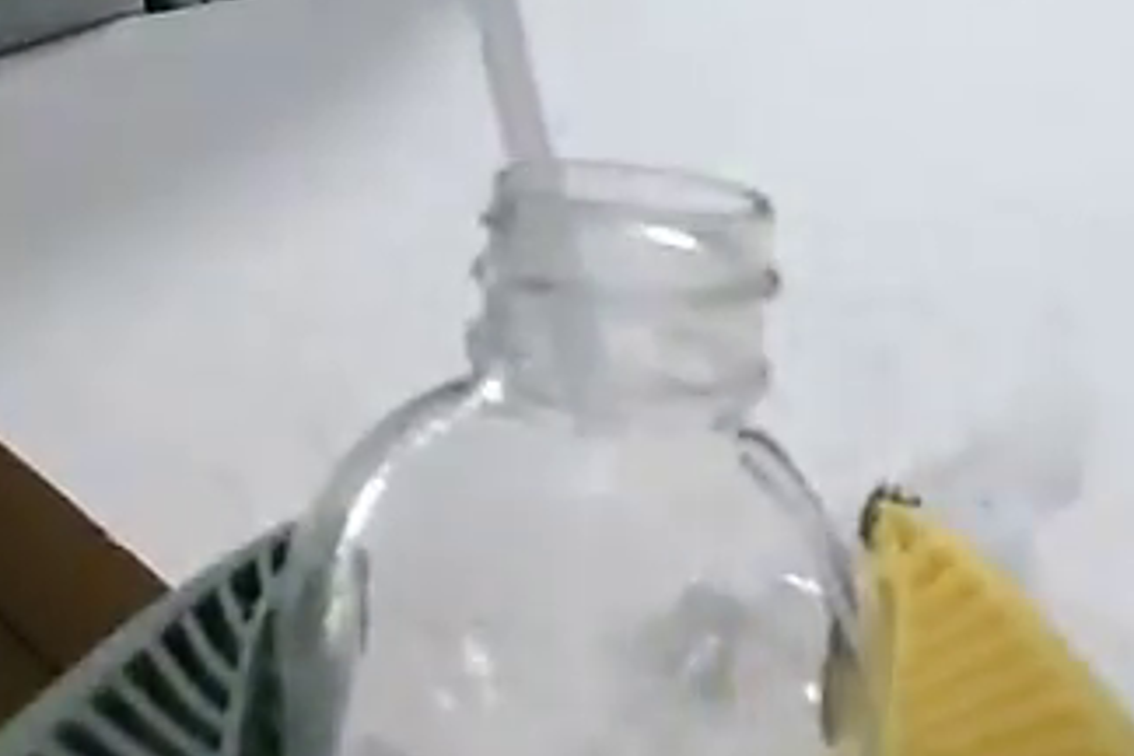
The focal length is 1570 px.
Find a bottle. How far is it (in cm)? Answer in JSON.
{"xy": [572, 635], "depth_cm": 10.5}
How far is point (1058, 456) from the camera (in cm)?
35.9
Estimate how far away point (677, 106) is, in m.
0.507
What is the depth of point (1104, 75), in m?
0.518
